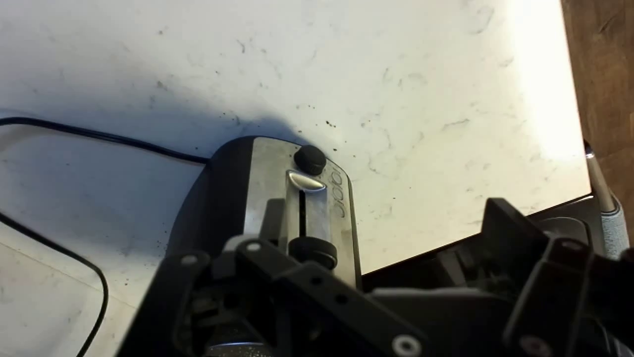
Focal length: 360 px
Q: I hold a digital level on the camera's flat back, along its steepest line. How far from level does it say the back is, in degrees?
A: 43
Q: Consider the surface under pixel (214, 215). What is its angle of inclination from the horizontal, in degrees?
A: 86
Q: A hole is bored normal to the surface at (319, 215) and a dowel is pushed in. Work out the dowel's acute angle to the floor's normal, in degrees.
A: 88
